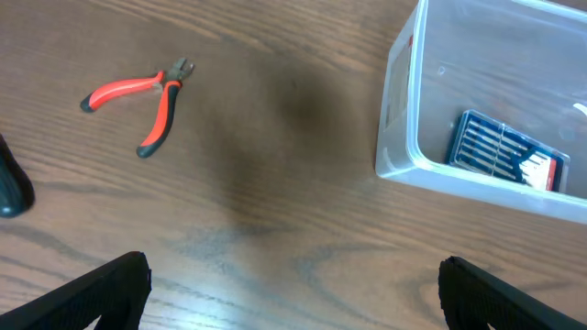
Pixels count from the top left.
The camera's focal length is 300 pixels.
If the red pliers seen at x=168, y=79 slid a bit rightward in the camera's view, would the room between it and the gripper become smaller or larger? smaller
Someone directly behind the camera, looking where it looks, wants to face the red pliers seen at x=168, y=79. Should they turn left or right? left
